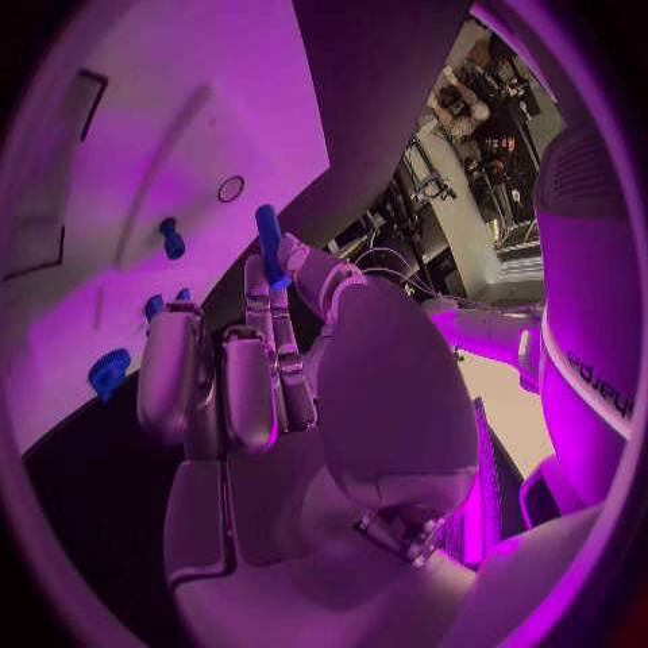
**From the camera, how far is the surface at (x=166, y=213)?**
3.3 in

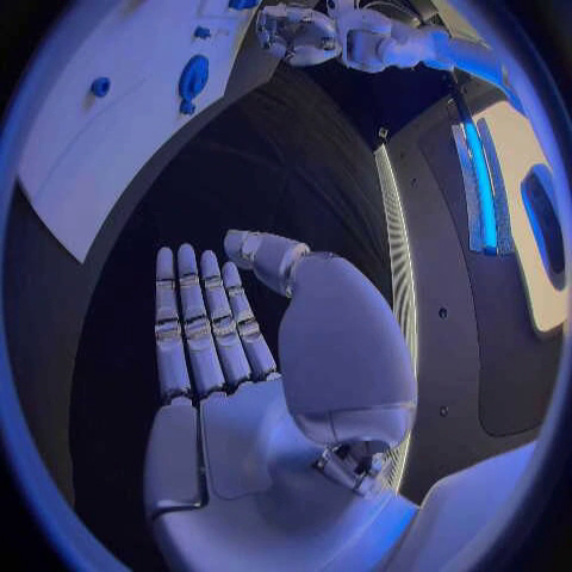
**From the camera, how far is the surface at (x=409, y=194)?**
61.0 in

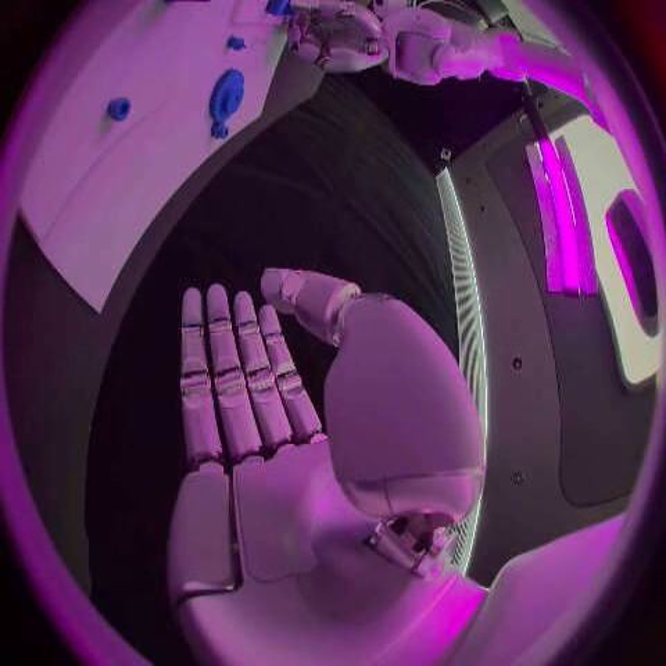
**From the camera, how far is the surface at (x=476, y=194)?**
61.6 in

